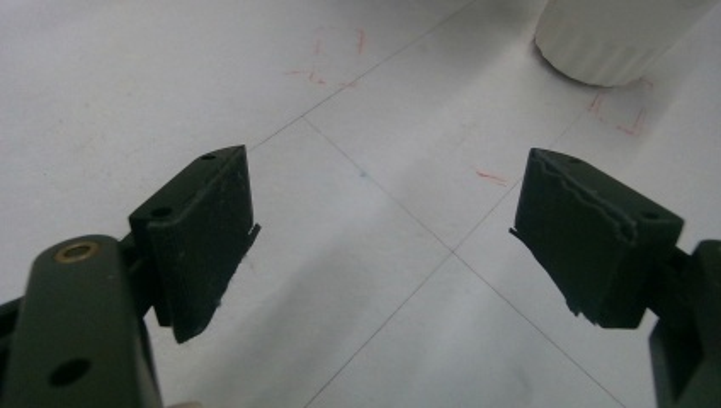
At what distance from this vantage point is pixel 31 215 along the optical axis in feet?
0.465

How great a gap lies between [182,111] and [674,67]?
0.263 metres

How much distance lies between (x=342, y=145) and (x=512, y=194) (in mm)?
79

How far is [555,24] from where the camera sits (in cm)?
18.3

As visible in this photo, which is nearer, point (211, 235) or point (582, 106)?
point (211, 235)

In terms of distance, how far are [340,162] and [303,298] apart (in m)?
0.062

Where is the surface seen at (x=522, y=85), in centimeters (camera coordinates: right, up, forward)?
(8.6, 6.3, 19.4)

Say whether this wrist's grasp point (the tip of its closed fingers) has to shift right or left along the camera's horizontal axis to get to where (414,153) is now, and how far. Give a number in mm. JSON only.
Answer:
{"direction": "right", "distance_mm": 20}

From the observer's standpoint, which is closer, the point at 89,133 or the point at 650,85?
the point at 89,133

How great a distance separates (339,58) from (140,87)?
0.322 feet

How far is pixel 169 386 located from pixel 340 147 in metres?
0.112

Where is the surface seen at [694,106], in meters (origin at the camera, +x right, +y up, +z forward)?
(0.176, 0.052, 0.193)

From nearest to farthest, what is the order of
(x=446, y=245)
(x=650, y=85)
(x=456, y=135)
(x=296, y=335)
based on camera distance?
(x=296, y=335)
(x=446, y=245)
(x=456, y=135)
(x=650, y=85)

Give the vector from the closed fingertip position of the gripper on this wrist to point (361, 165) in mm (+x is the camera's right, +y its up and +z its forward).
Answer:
(-4, 12, 56)

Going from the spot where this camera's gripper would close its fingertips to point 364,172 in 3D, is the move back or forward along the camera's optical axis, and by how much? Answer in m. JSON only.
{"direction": "forward", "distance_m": 0.055}

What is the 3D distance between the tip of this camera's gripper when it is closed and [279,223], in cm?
5.7

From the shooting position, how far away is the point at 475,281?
5.62 inches

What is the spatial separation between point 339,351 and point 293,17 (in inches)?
6.95

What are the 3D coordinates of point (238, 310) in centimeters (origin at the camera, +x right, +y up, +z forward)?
(-4.3, -3.8, 13.1)

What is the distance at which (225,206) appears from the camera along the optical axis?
9.1 centimetres

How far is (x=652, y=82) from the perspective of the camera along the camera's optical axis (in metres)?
0.199

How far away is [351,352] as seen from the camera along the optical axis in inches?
5.01

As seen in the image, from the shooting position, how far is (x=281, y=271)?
0.458 ft

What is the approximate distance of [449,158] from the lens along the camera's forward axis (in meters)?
0.169

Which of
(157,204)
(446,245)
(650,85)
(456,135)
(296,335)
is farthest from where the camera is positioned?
(650,85)

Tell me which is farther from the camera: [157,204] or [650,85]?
[650,85]

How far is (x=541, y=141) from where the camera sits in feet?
0.582
